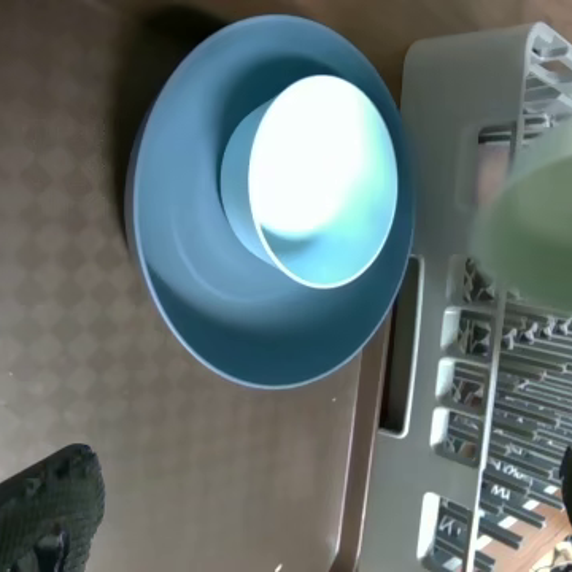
Question: quick check: the cup at (310, 158) left or right of the tool tip
Answer: left

Question: Question for the scene: gripper goes 0.5 m ahead in its facing direction — is the cup at (310, 158) still beyond it? Reply YES or NO.
Answer: NO

